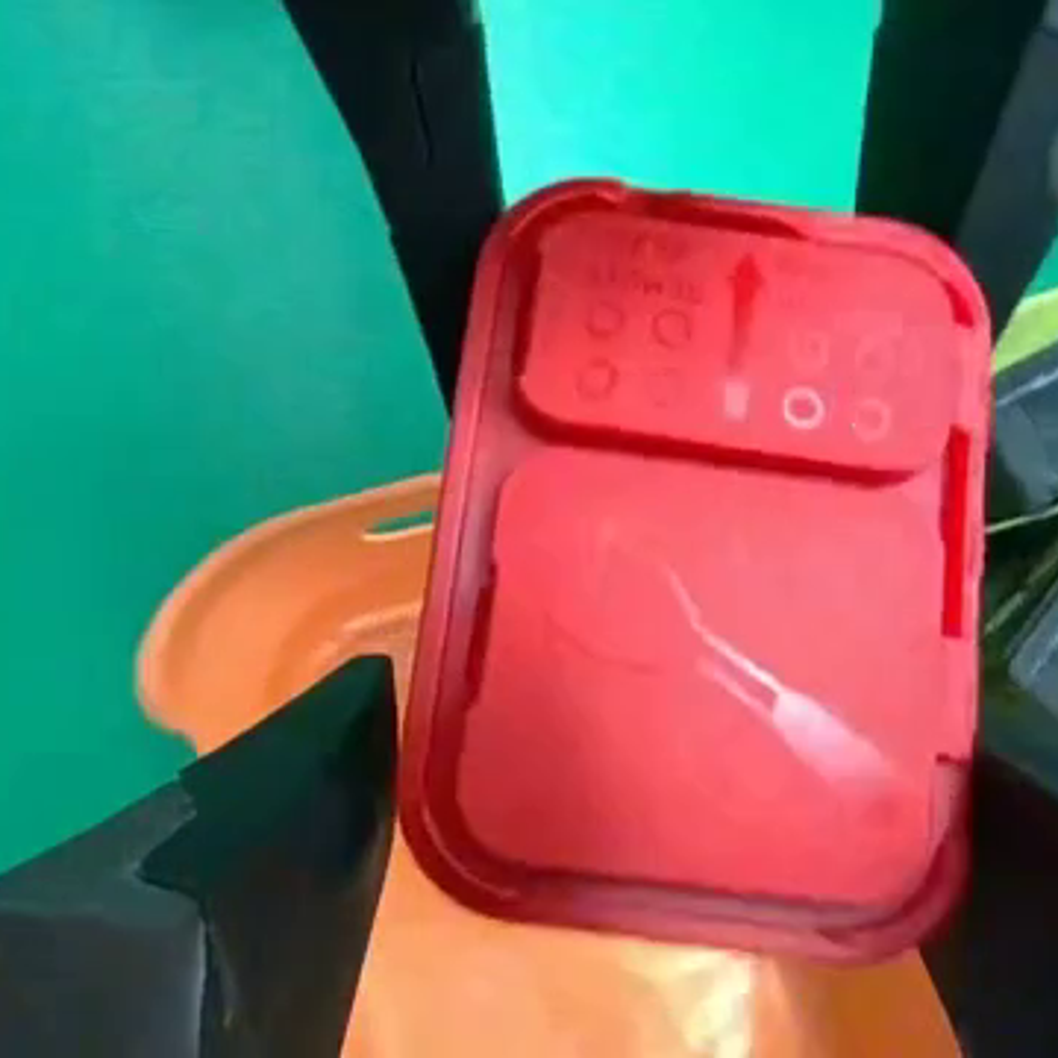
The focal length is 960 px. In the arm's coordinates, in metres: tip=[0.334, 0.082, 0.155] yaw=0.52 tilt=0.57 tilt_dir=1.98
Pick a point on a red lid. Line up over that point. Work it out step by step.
Red lid: pixel (692, 703)
Spot straight below the gripper: (631, 695)
Error right in the picture ≈ 0.000 m
Error up in the picture ≈ -0.002 m
Picture right, in the arm's axes = (cos(yaw), sin(yaw)) = (cos(0.52), sin(0.52)) = (0.868, 0.497)
Picture up, in the arm's axes = (-sin(yaw), cos(yaw)) = (-0.497, 0.868)
Move = error right × picture right + error up × picture up = 0.000 × (0.868, 0.497) + (-0.002) × (-0.497, 0.868) = (0.001, -0.002) m
New position = tip + move = (0.334, 0.082) + (0.001, -0.002) = (0.335, 0.080) m
Distance to move = √(0.001² + (-0.002)²) = 0.002 m
Lined up to begin with (within 0.02 m)? 0.002 < 0.02, so yes
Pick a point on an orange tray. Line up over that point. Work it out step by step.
Orange tray: pixel (483, 985)
Spot straight below the gripper: (631, 695)
Error right in the picture ≈ -0.014 m
Error up in the picture ≈ -0.068 m
Picture right, in the arm's axes = (cos(yaw), sin(yaw)) = (cos(0.52), sin(0.52)) = (0.868, 0.497)
Picture up, in the arm's axes = (-sin(yaw), cos(yaw)) = (-0.497, 0.868)
Move = error right × picture right + error up × picture up = -0.014 × (0.868, 0.497) + (-0.068) × (-0.497, 0.868) = (0.022, -0.066) m
New position = tip + move = (0.334, 0.082) + (0.022, -0.066) = (0.356, 0.016) m
Distance to move = √(0.022² + (-0.066)²) = 0.070 m
Lined up to begin with (within 0.02 m)? 0.070 ≥ 0.02, so no
